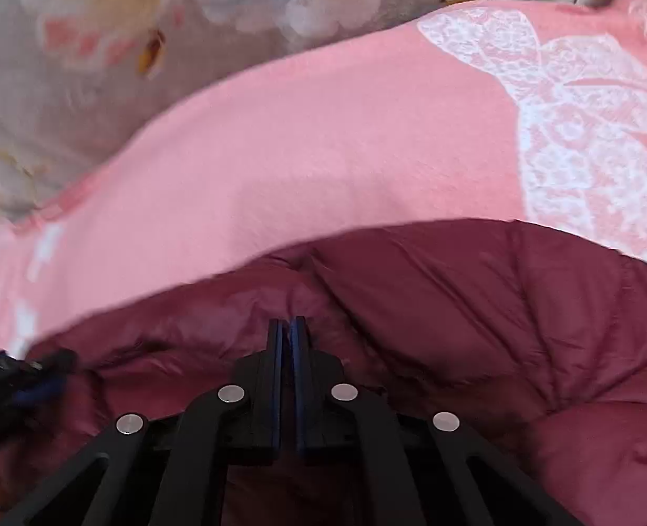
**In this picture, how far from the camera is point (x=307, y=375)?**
about 0.09 m

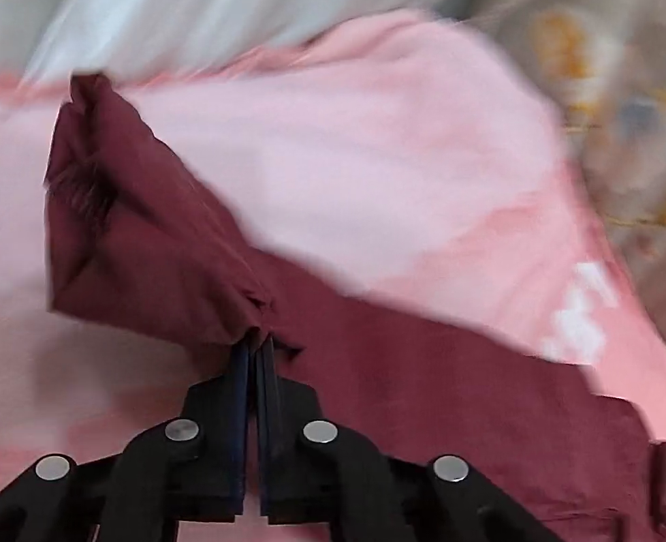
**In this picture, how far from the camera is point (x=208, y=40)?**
about 0.28 m

